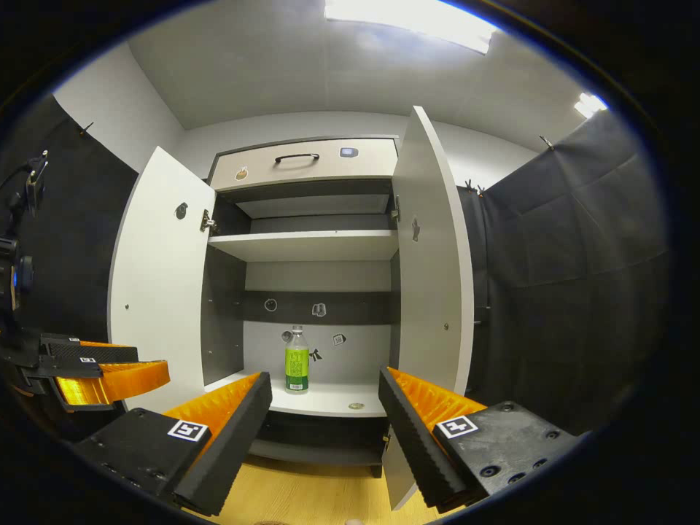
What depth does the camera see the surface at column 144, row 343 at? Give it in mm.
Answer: 260 mm
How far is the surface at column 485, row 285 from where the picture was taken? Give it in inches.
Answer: 41.4 in
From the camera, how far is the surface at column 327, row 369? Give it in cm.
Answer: 65.5 cm
